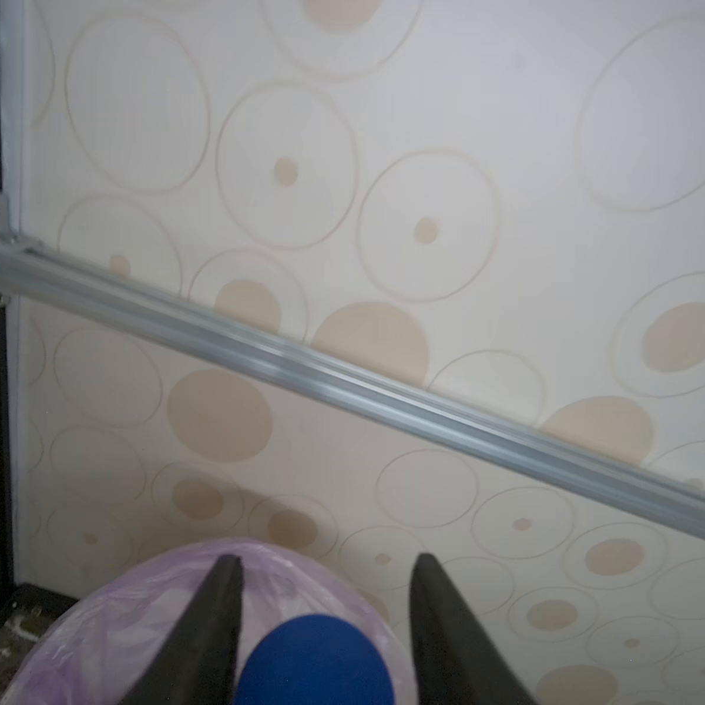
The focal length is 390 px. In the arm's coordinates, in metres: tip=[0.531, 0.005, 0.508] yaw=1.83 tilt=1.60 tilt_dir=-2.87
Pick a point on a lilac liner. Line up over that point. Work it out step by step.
Lilac liner: at (132, 604)
Where the gripper would land: (294, 635)
Offset right in the picture ≈ -0.061 m
Offset up in the picture ≈ 0.118 m
Picture right, in the arm's axes = (cos(yaw), sin(yaw)) = (cos(1.83), sin(1.83)) = (-0.256, 0.967)
Picture up, in the arm's axes = (-sin(yaw), cos(yaw)) = (-0.967, -0.256)
Move = offset right × picture right + offset up × picture up = -0.061 × (-0.256, 0.967) + 0.118 × (-0.967, -0.256) = (-0.098, -0.089) m
Target = tip + move = (0.531, 0.005) + (-0.098, -0.089) = (0.433, -0.084) m
Length of the move = √((-0.098)² + (-0.089)²) = 0.132 m
Already lined up (within 0.02 m)? 0.132 ≥ 0.02, so no
